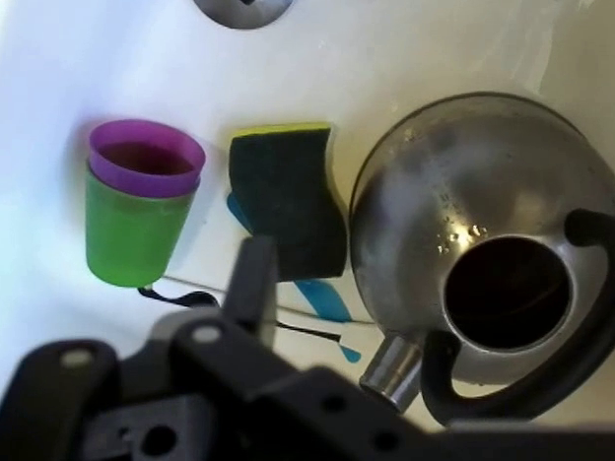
* **the sponge width, estimated:** 0.068 meters
* **measured depth of the dark arched handle:** 0.327 meters
* **length (the sponge):** 0.117 meters
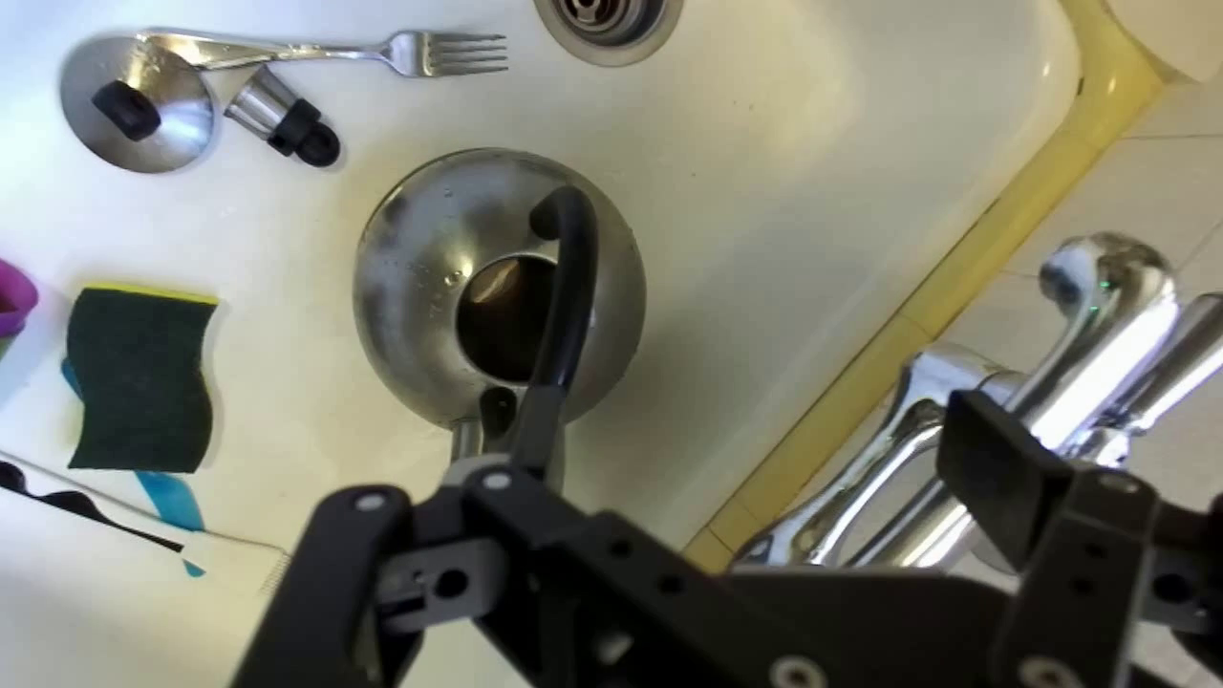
* **measured depth of the chrome spout seen at x=1105, y=275:** 0.201 meters
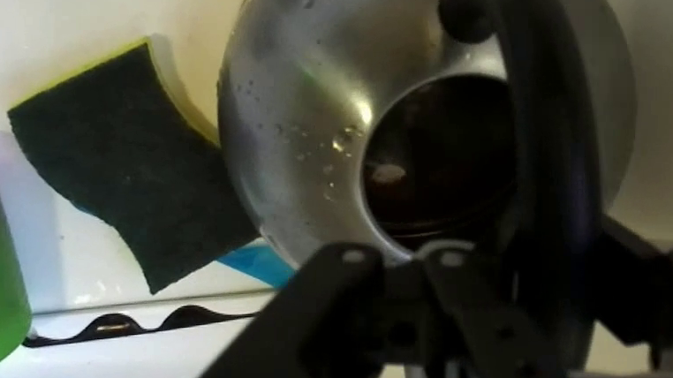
* **measured depth of the sponge:** 0.312 meters
